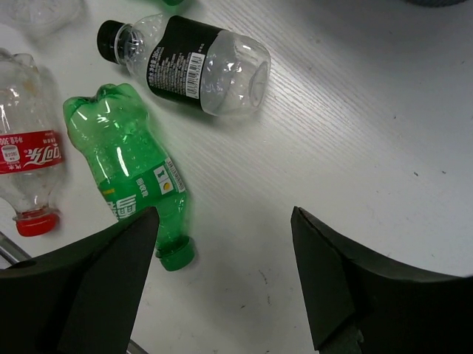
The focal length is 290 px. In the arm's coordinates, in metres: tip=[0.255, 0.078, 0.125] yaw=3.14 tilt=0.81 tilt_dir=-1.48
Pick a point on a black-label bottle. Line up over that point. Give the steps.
Black-label bottle: pixel (193, 66)
Spot straight below the gripper: (243, 190)
Offset right in the picture ~ -0.028 m
Offset up in the picture ~ 0.090 m
Picture right, in the arm's axes = (cos(yaw), sin(yaw)) = (cos(3.14), sin(3.14)) = (-1.000, 0.002)
Picture up, in the arm's axes = (-sin(yaw), cos(yaw)) = (-0.002, -1.000)
Move = offset right * picture right + offset up * picture up = -0.028 * (-1.000, 0.002) + 0.090 * (-0.002, -1.000) = (0.028, -0.090) m
Goal = tip + move = (0.255, 0.078) + (0.028, -0.090) = (0.283, -0.012) m
Length of the move = sqrt(0.028**2 + (-0.090)**2) = 0.094 m
Lined up to begin with (within 0.02 m)? 0.094 >= 0.02, so no
